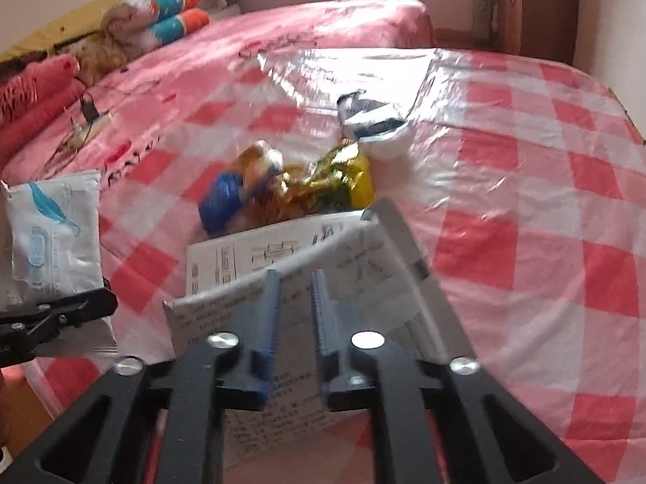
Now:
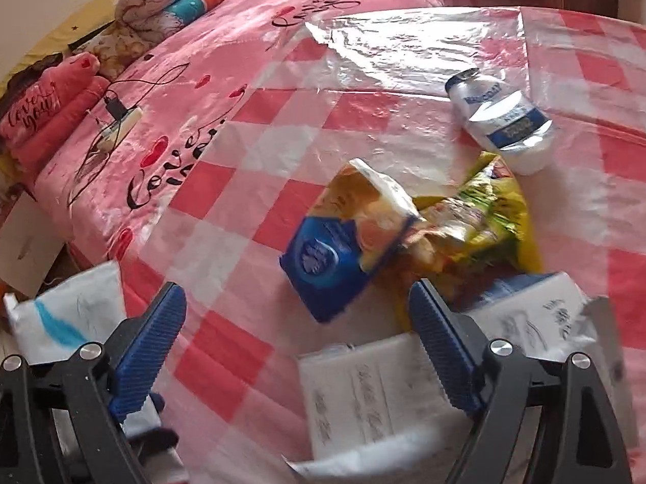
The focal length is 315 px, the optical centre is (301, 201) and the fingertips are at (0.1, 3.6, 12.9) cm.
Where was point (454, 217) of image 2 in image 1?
[308, 173]
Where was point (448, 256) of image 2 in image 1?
[296, 193]
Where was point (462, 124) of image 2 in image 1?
[341, 127]
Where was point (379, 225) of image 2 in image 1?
[256, 172]
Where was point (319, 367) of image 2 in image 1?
[199, 248]
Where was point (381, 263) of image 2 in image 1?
[252, 196]
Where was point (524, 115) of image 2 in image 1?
[385, 120]
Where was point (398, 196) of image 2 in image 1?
[273, 156]
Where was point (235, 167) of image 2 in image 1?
[179, 153]
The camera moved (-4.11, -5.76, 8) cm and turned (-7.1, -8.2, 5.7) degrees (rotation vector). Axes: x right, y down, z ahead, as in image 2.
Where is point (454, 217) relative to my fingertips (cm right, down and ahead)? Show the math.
Same point in image 1: (308, 173)
Lens distortion: too large to triangulate
Depth by eye ≈ 14.0 cm
Right of the camera ≈ 7.4 cm
Down from the camera ≈ 0.8 cm
From the fingertips = (right, down, depth) − fingertips = (7.4, 0.8, 14.0) − (0.1, 3.6, 12.9) = (7.3, -2.8, 1.1) cm
Is that point where the fingertips would close? no
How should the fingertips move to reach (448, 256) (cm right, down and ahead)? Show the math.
Same point in image 1: (296, 193)
Lens distortion: too large to triangulate
Depth by eye ≈ 13.0 cm
Right of the camera ≈ 6.7 cm
Down from the camera ≈ 2.5 cm
From the fingertips = (right, down, depth) − fingertips = (6.7, 2.5, 13.0) − (0.1, 3.6, 12.9) = (6.6, -1.1, 0.1) cm
Is that point where the fingertips would close? no
